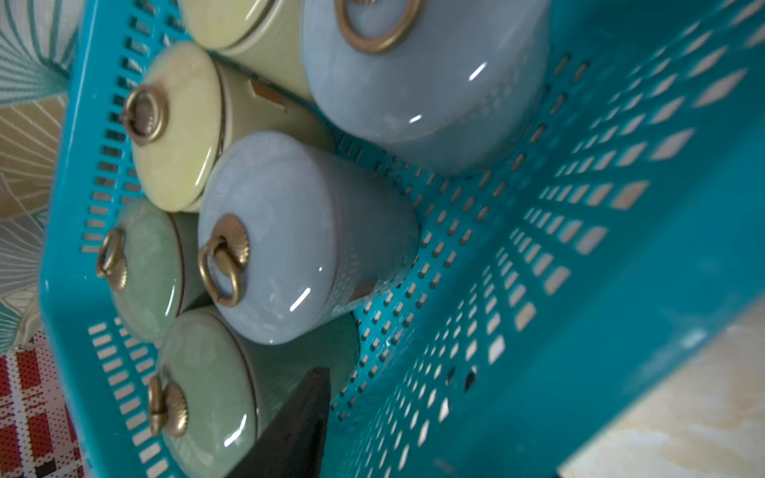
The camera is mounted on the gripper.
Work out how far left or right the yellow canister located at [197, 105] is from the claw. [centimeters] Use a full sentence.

The TCP must translate sideways to align with the yellow canister located at [197, 105], by 9.0 centimeters to the left.

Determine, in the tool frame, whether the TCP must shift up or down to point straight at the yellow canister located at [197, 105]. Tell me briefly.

The gripper should go up.

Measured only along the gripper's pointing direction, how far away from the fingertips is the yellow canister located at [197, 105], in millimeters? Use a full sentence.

The gripper's remaining advance to be level with the yellow canister located at [197, 105] is 78 millimeters.

